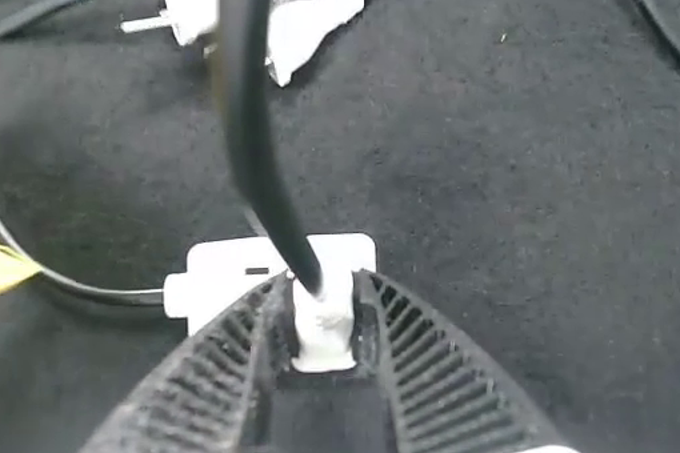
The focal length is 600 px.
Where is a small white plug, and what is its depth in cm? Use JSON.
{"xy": [299, 24], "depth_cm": 18.2}
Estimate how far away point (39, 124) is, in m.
0.18
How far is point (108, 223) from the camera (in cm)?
17.6
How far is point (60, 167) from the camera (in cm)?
18.0
